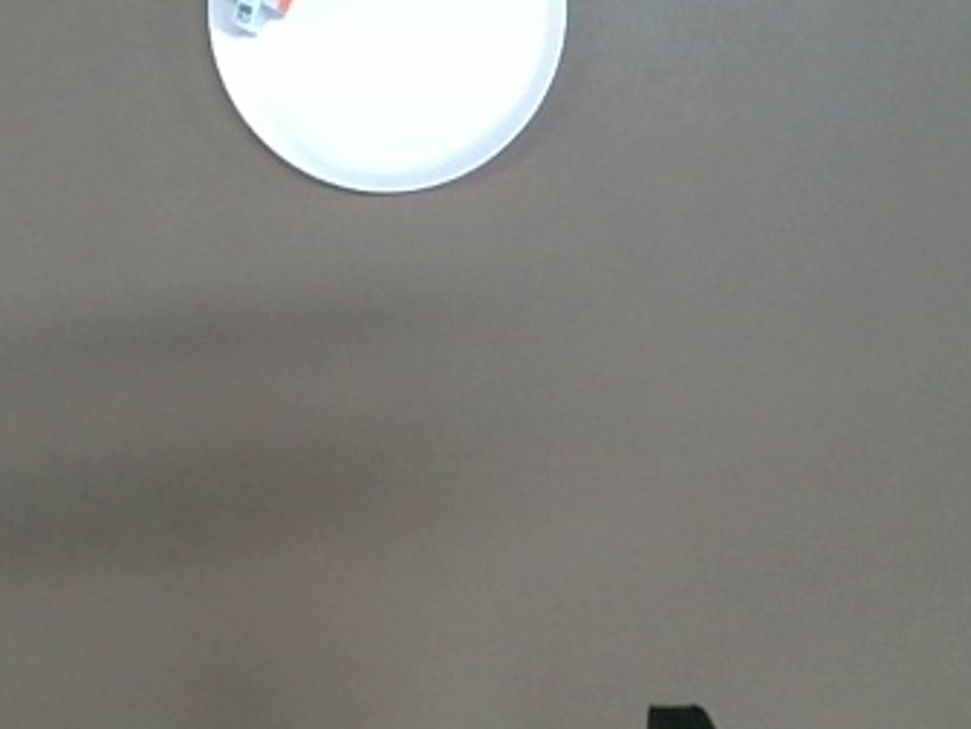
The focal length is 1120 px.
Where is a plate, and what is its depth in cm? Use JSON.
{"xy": [406, 65], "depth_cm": 59.2}
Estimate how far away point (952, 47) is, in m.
0.58
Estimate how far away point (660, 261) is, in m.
0.61
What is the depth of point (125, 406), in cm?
63.8
